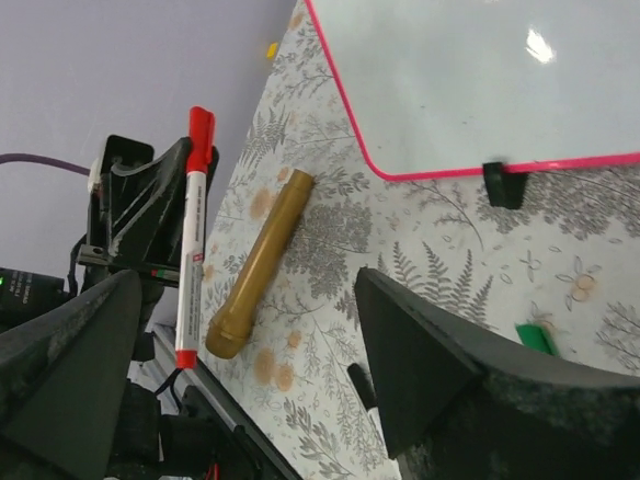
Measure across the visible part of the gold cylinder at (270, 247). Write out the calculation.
Real size ≈ 23.4 cm
Opposite edges: (216, 356), (307, 173)
Apparent size = √((307 - 216)² + (356 - 173)²) = 204 px
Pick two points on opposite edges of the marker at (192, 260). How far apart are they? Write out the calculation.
Real size ≈ 14.0 cm
Opposite edges: (186, 370), (202, 108)
Apparent size = √((202 - 186)² + (370 - 108)²) = 262 px
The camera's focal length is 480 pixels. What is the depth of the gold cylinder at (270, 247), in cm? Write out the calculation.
Depth = focal length · real size / apparent size = 480 · 23.4 / 204 = 55.1 cm
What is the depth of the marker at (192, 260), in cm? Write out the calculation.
Depth = focal length · real size / apparent size = 480 · 14.0 / 262 = 25.6 cm
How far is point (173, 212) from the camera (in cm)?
27.8
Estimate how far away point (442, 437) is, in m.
0.09
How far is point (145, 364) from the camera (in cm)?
80.4
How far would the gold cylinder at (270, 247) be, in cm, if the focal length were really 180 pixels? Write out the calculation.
Depth = focal length · real size / apparent size = 180 · 23.4 / 204 = 20.6 cm
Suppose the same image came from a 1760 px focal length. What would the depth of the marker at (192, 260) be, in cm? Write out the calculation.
Depth = focal length · real size / apparent size = 1760 · 14.0 / 262 = 94.0 cm
